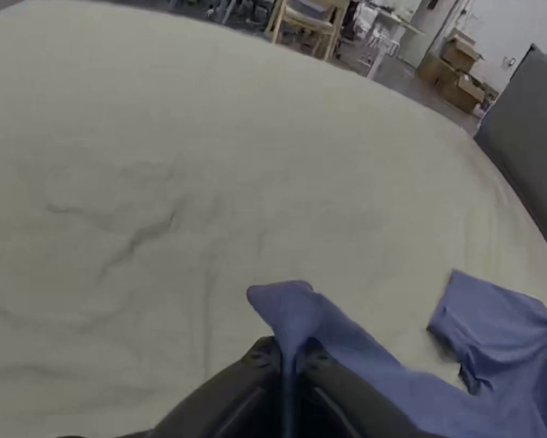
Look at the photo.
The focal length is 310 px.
<question>does the camera sit more than 300 millimeters from the point at <495, 298>
A. Yes B. No</question>
<answer>A</answer>
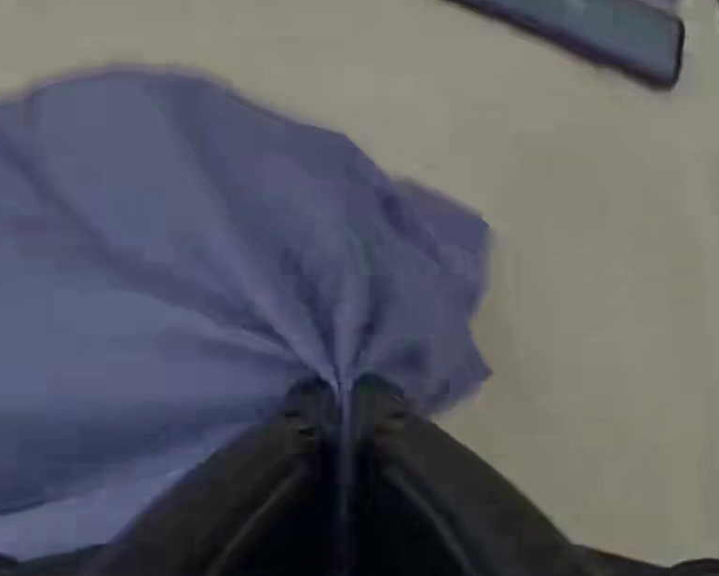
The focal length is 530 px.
<question>does the camera sit more than 600 millimeters from the point at <689, 89>
A. Yes B. No</question>
<answer>B</answer>
